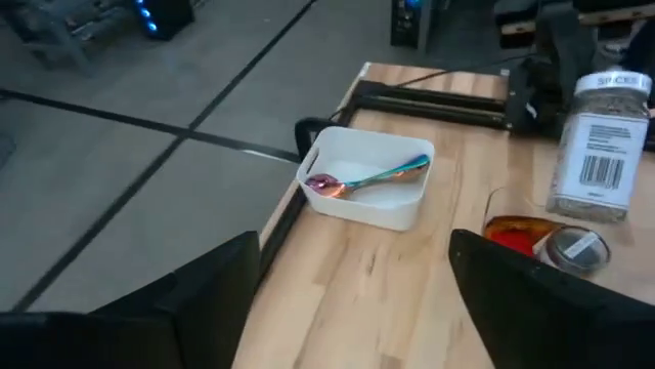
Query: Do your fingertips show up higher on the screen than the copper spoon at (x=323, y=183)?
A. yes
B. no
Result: B
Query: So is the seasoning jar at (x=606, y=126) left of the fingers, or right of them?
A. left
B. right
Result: B
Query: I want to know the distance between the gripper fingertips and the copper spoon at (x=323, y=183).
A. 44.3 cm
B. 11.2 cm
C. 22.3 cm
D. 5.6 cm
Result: A
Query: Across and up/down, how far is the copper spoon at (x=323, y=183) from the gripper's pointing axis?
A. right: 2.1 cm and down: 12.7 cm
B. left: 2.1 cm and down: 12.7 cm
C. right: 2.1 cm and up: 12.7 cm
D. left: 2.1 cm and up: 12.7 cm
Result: B
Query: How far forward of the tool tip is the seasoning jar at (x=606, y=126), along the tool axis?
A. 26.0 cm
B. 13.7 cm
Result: B
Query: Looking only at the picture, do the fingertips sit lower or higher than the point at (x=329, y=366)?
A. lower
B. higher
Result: B
